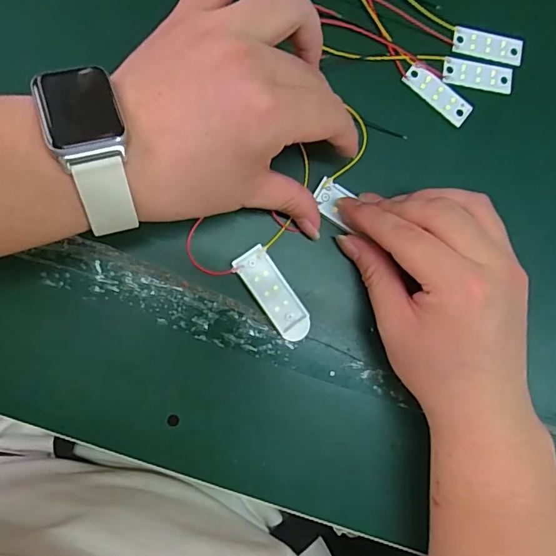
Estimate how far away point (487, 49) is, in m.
0.300
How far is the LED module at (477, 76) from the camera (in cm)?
29.9
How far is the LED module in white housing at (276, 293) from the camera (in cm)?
27.4
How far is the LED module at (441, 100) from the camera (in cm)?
29.5
